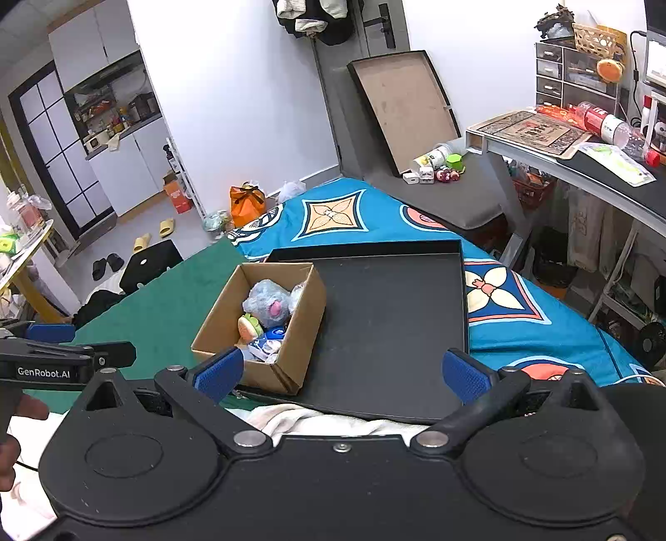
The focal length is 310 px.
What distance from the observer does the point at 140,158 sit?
7.289 feet

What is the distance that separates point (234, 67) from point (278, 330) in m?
1.545

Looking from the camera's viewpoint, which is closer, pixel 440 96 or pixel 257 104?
pixel 440 96

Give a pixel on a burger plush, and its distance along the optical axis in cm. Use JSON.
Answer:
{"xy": [250, 327], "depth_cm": 51.3}

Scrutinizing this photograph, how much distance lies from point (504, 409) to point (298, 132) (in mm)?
1942

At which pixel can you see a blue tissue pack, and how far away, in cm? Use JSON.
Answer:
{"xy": [273, 335], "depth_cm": 50.7}

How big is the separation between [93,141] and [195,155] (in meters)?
1.529

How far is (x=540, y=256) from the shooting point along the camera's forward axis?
78.8cm

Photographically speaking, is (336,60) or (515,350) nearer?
(515,350)

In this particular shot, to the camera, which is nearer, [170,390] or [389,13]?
[170,390]

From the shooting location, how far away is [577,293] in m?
0.863

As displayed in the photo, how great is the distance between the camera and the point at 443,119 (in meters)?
1.028

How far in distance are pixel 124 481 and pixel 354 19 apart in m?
1.616

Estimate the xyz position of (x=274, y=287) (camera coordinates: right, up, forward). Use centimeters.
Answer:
(-12.0, -2.3, 53.8)

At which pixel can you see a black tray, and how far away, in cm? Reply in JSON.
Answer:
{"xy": [391, 325], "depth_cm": 52.3}

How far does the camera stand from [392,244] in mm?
627

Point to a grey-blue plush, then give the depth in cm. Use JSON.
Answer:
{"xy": [267, 302], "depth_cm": 51.0}

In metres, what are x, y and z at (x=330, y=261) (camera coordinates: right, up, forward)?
(-0.027, 0.028, 0.676)

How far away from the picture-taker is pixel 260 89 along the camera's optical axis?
148.8 centimetres

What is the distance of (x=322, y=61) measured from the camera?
1.509 metres

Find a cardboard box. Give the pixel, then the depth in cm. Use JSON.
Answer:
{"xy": [219, 323], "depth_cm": 49.7}

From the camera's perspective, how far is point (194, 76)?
125.3cm
